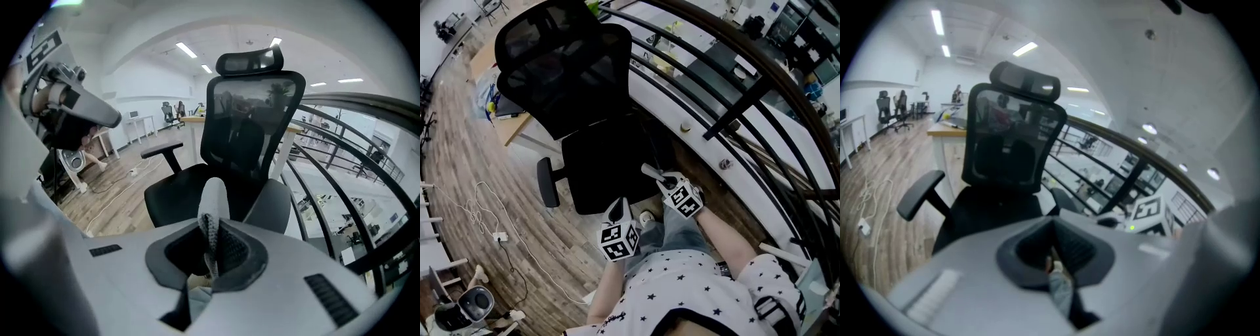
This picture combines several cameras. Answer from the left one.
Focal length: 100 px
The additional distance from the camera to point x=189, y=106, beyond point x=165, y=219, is four hundred ninety-six centimetres.
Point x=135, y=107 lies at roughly two hundred forty centimetres from the camera.
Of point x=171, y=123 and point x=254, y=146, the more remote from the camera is point x=171, y=123.
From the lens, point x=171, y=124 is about four hundred six centimetres away.
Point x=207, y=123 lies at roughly fifty-seven centimetres from the camera.
